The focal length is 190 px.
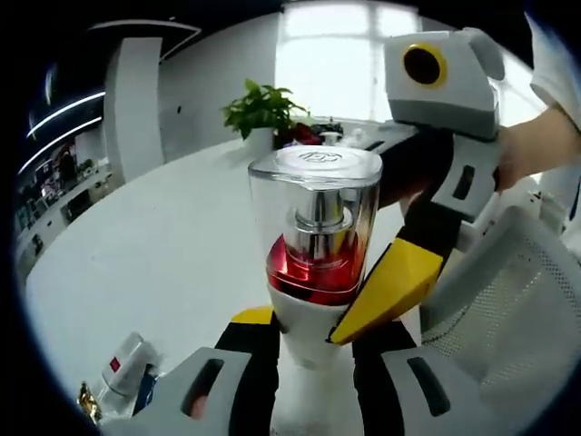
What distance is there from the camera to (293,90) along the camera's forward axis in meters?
1.78

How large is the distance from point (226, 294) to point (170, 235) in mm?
200

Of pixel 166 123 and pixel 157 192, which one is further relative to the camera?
pixel 166 123

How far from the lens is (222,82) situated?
1805mm

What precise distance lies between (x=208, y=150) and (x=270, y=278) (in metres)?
1.31

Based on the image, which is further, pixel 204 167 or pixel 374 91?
pixel 374 91

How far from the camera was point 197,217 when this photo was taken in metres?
0.36

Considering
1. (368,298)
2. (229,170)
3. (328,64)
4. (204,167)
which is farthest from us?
(328,64)

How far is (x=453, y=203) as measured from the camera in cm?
6.4

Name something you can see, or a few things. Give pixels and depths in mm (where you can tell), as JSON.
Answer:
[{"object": "potted plant", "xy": [259, 113], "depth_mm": 694}, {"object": "white mesh chair", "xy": [508, 309]}, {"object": "skincare bottle", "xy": [313, 227], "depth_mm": 59}, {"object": "white table", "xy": [154, 263], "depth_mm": 235}, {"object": "red label", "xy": [116, 363]}]

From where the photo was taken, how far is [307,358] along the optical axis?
0.315 ft

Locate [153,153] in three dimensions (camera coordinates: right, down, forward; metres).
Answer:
(-2.168, -0.996, 1.899)

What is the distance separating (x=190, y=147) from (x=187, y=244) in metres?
2.92

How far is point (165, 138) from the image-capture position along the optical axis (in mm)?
2309

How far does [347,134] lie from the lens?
5.110 ft

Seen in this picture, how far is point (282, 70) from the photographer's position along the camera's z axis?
1661 millimetres

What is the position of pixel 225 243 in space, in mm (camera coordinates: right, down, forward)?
(-135, 32, 291)

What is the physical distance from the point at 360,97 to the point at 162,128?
3.06 metres
